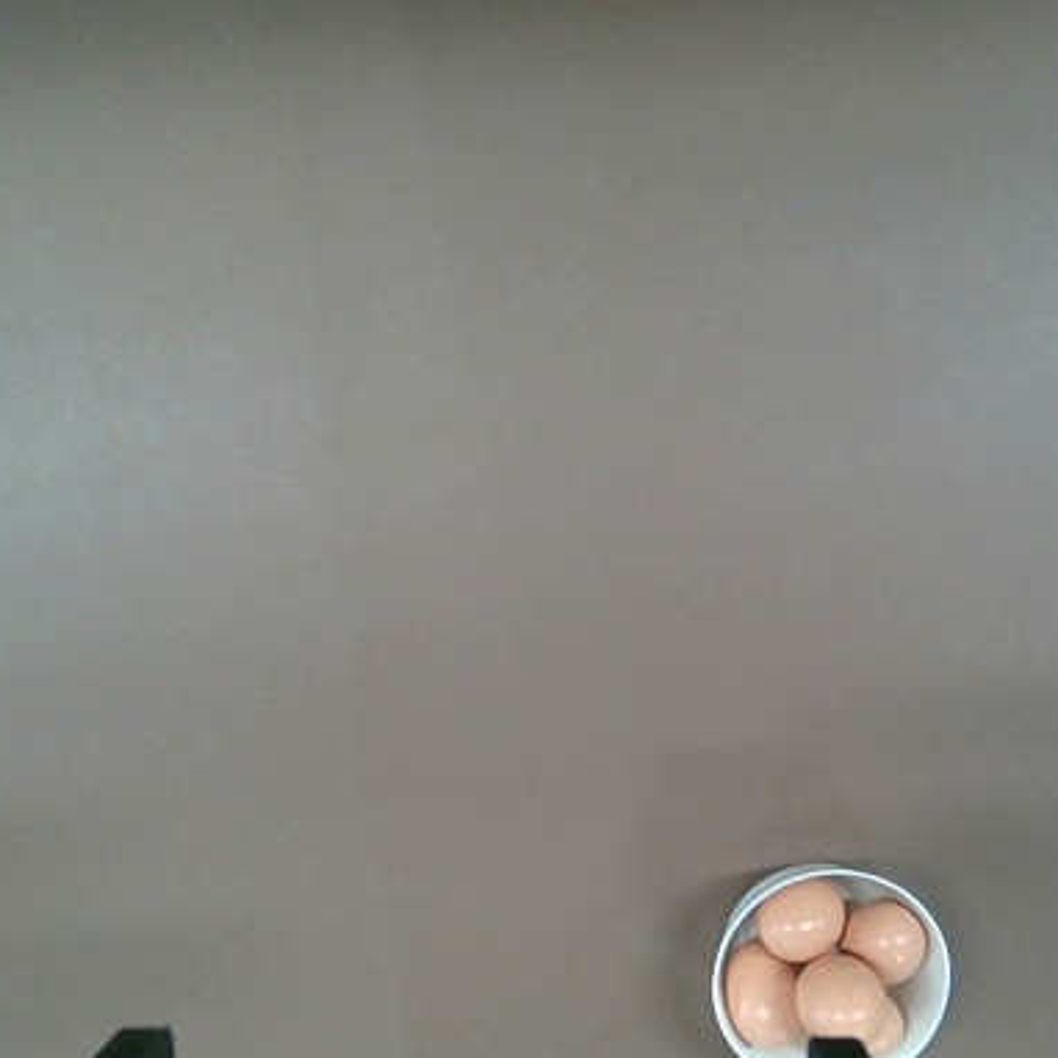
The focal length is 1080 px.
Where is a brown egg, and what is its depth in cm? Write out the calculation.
Location: (801, 920)
Edge pixels: (763, 941), (842, 901)
Size in the image = sqrt((842 - 763)^2 + (941 - 901)^2) = 89 px
True size: about 4.4 cm
Distance = focal length * true size / size in the image = 1080 * 4.4 / 89 = 53.4 cm
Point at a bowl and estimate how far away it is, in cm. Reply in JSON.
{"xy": [926, 995], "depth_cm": 53.8}
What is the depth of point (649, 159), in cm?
51.9
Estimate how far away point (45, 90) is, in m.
0.514
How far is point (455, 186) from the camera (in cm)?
52.1
